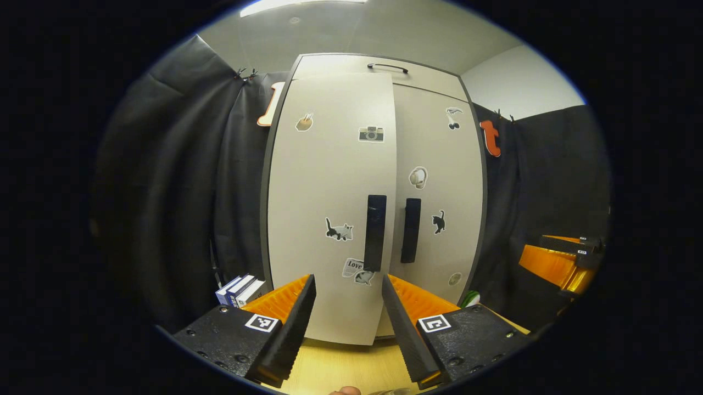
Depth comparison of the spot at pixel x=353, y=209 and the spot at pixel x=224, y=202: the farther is the spot at pixel x=224, y=202.
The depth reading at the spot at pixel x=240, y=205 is 643 mm.
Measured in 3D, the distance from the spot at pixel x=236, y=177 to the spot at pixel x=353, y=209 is 631 mm.
